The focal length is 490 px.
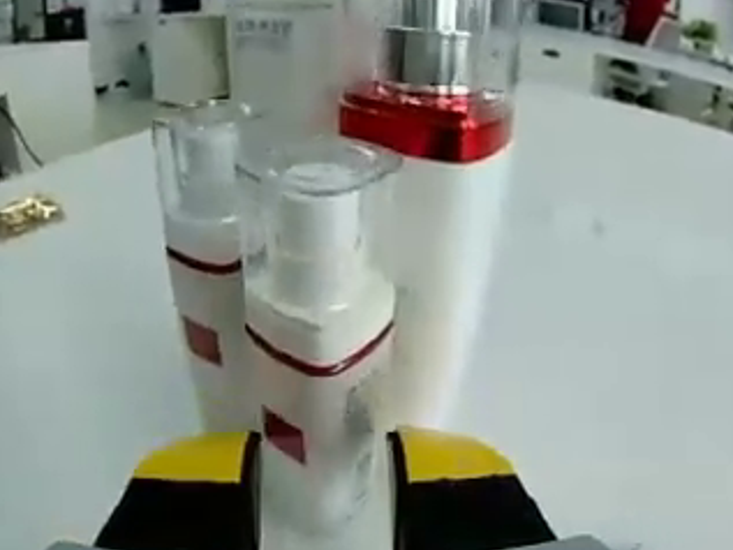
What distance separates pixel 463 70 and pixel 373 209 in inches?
1.46

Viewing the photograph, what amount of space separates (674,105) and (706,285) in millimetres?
3797

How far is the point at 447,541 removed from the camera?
0.07 metres

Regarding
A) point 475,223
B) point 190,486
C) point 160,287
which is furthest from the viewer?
point 160,287

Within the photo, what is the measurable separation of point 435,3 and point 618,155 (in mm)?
488

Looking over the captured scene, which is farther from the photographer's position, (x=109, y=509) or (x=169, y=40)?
(x=169, y=40)

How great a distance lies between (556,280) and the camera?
275mm

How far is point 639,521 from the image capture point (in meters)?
0.14

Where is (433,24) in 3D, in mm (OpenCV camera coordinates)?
(15, -54, 95)

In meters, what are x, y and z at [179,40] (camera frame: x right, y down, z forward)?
(-1.371, -1.719, 3.116)

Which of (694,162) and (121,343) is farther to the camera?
(694,162)

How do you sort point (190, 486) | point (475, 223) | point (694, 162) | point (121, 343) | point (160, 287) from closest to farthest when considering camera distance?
point (190, 486)
point (475, 223)
point (121, 343)
point (160, 287)
point (694, 162)

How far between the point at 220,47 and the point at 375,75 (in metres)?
3.78

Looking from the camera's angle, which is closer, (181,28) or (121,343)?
(121,343)

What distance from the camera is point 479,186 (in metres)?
0.10

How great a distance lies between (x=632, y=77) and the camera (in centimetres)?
276.2

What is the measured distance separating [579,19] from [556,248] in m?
3.77

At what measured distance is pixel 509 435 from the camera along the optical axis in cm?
18.1

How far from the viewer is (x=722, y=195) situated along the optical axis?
412mm

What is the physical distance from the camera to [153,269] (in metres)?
0.27

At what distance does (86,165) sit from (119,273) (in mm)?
224

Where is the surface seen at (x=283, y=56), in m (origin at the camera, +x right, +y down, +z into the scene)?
(-0.022, -0.059, 0.122)

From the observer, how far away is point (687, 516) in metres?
0.14
